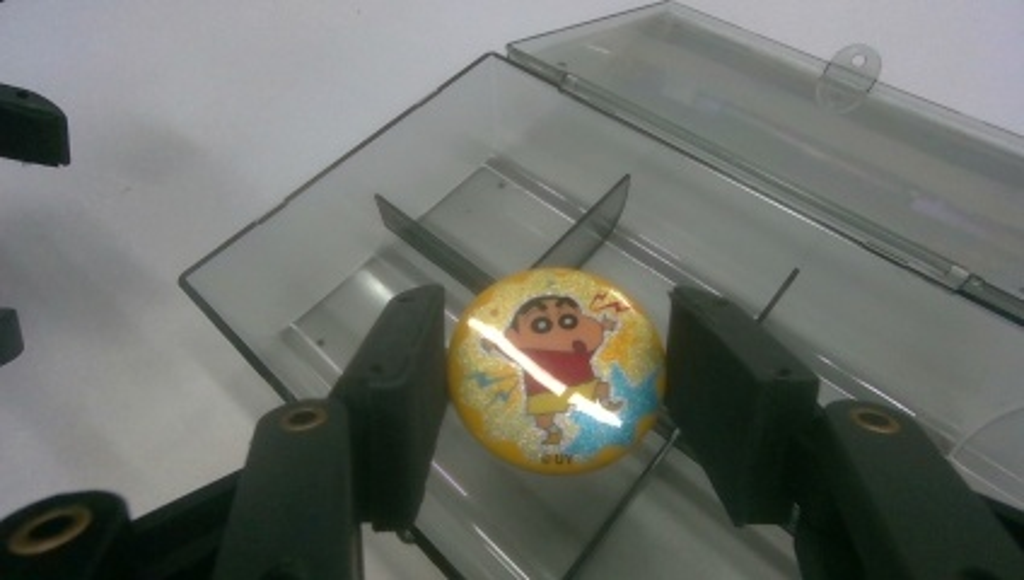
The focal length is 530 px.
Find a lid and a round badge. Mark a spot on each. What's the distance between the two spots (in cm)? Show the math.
Lid: pixel (887, 167), depth ≈ 20.3 cm
Round badge: pixel (556, 354), depth ≈ 8.8 cm
Gap across the image ≈ 15.1 cm
Depth gap = 20.3 - 8.8 = 11.5 cm
Total distance = √(gap across the image² + depth gap²) = √(15.1² + 11.5²) = 19.0 cm
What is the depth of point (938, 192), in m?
0.195
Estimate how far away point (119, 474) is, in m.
0.157
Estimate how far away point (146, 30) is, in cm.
28.2
